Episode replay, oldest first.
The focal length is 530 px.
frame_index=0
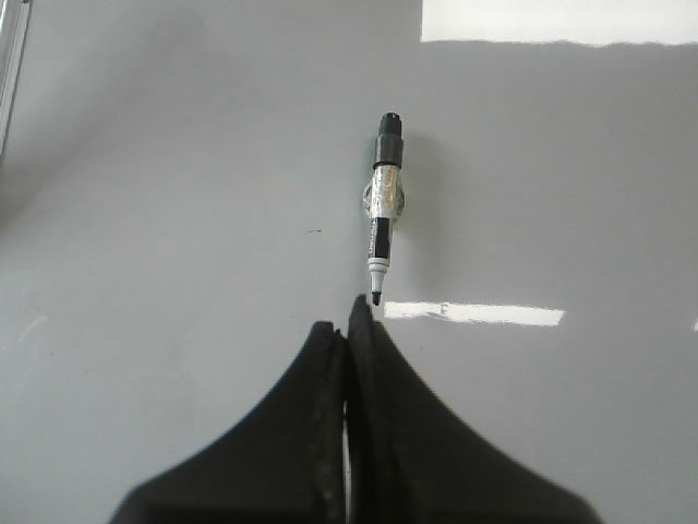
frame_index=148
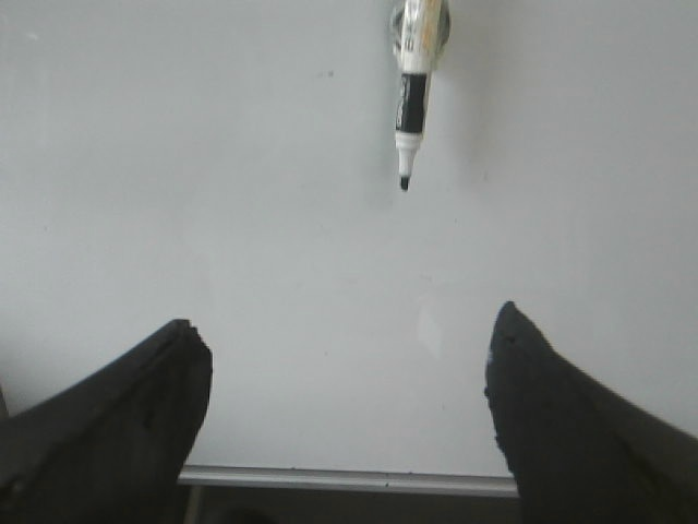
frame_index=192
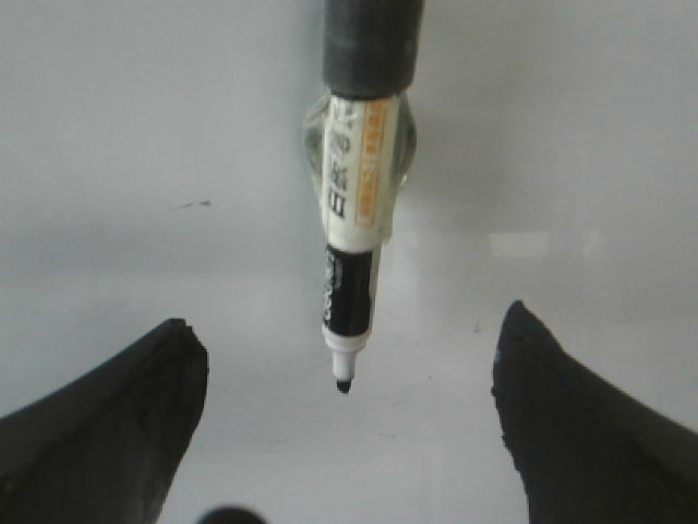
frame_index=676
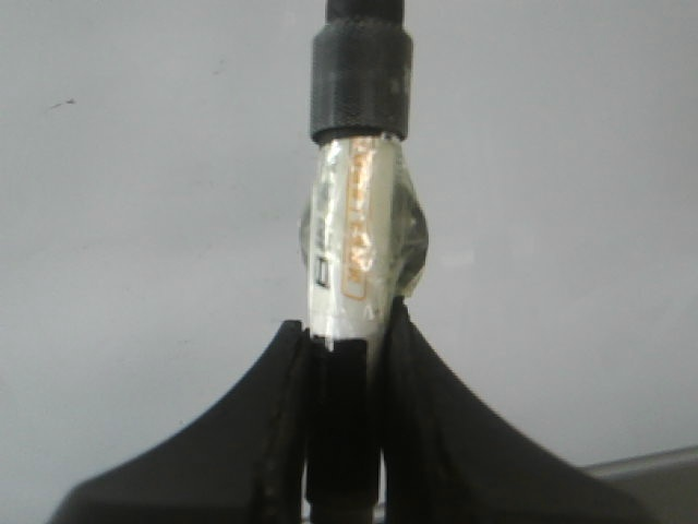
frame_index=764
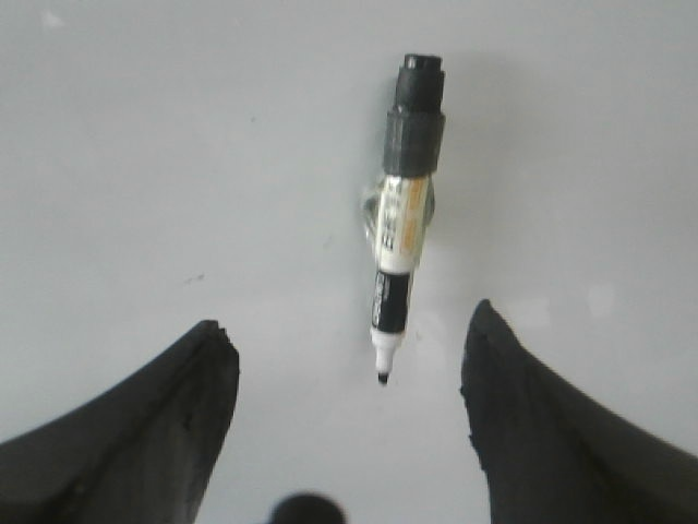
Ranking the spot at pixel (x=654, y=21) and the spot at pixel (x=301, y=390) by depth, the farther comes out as the spot at pixel (x=301, y=390).
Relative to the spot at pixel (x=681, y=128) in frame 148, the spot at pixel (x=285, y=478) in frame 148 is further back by 11.0cm.
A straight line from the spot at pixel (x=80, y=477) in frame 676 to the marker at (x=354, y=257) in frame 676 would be 27.9cm long.
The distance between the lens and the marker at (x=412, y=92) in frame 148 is 26.3cm.
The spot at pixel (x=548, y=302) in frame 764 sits 24.5cm from the camera.
